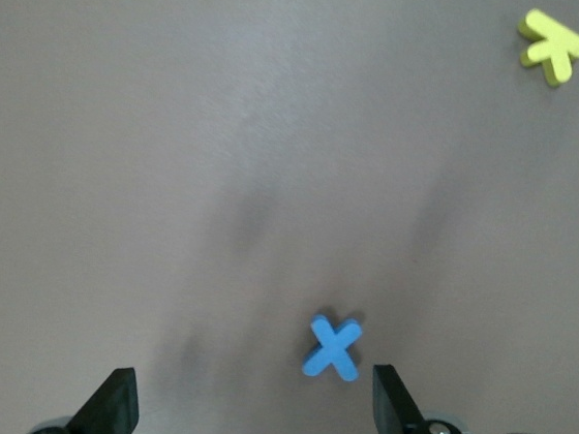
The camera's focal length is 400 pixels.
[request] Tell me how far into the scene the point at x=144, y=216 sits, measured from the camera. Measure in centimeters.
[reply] Around 20.8 cm.
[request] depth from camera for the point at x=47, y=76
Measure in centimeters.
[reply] Around 20.2 cm.
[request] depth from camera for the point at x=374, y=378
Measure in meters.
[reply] Around 0.142 m.
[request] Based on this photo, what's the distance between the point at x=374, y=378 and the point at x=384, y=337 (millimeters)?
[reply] Around 75 mm.
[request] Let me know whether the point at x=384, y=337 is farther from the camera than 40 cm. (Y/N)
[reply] N.
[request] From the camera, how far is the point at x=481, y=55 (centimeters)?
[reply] Around 20.2 cm.
